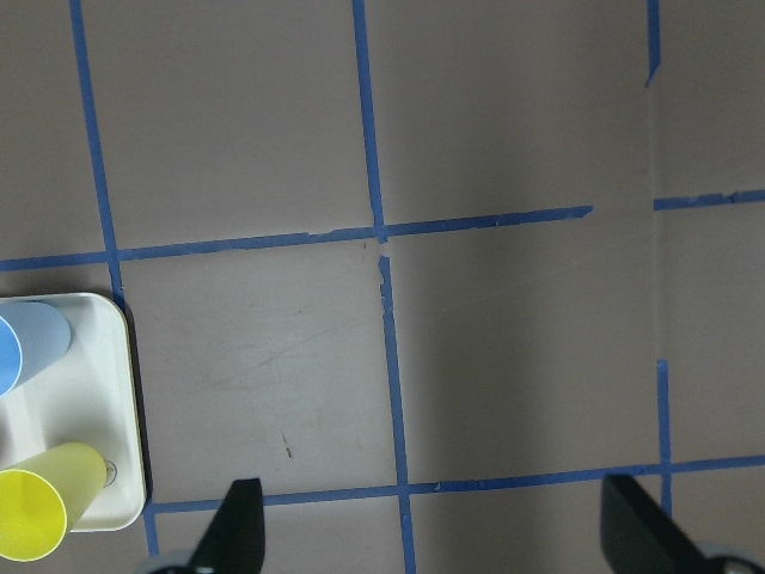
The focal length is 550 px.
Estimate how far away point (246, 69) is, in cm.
46.9
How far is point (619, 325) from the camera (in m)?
0.491
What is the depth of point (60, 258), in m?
0.492
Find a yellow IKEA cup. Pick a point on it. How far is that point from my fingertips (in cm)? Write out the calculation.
Where the fingertips would meet: at (428, 488), depth ≈ 16.0 cm
Yellow IKEA cup: at (60, 496), depth ≈ 43.8 cm
Forward = object depth − fingertip depth = 43.8 − 16.0 = 27.8 cm
Right of the fingertips ≈ -27.0 cm
Down from the fingertips ≈ 10.7 cm
Distance = √(forward² + right² + down²) = √(27.8² + (-27.0)² + 10.7²) = 40.2 cm
